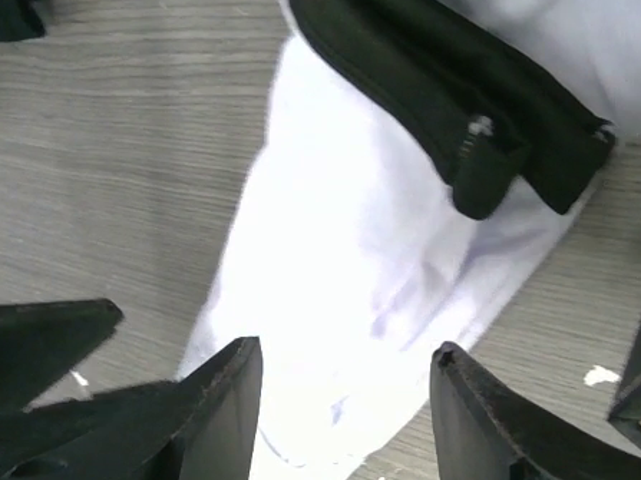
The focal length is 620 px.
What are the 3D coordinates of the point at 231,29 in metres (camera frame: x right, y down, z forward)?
(-0.030, -0.071, 0.215)

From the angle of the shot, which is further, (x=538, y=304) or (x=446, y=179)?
(x=538, y=304)

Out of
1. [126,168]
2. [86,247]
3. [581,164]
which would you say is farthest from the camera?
[86,247]

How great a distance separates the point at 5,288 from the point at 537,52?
1.069 feet

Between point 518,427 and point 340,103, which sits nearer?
point 518,427

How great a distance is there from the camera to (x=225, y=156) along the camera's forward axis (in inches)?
9.25

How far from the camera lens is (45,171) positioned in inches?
11.89

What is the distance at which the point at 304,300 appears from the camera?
0.204 m

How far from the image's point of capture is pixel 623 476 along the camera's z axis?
0.215 ft

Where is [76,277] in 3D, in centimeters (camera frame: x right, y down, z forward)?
(-12.2, 1.9, 31.7)

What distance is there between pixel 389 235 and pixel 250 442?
6.9 centimetres

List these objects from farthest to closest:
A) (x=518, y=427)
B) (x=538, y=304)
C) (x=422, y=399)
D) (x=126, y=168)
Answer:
(x=126, y=168), (x=422, y=399), (x=538, y=304), (x=518, y=427)

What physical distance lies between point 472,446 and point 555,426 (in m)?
0.013

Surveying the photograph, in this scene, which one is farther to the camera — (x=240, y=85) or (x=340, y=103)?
(x=240, y=85)

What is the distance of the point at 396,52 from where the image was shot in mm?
143

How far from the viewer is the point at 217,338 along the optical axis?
242 mm

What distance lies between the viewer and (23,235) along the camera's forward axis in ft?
1.086

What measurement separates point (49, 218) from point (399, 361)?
20.3 cm

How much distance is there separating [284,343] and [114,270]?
121 mm

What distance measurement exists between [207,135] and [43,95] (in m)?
0.095

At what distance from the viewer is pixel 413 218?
16.7cm

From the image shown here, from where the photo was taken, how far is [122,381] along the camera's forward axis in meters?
0.327

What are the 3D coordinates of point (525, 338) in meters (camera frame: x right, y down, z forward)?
(0.064, 0.031, 0.190)
